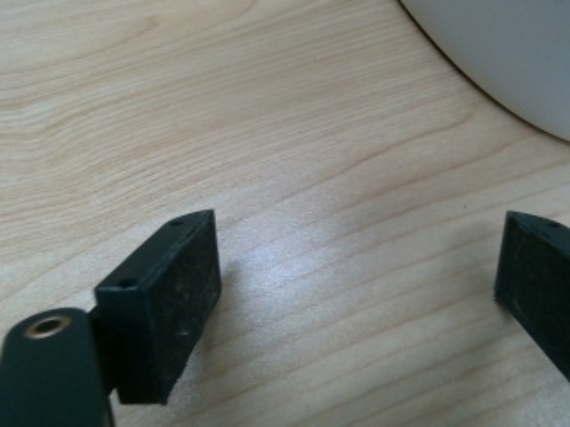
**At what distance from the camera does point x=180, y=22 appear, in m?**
0.165 meters

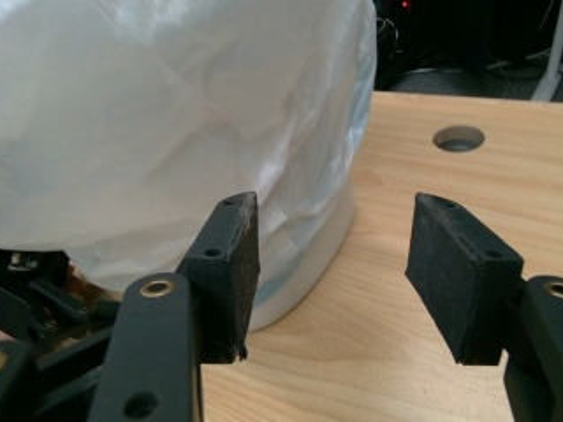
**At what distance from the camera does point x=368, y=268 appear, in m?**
0.291 meters

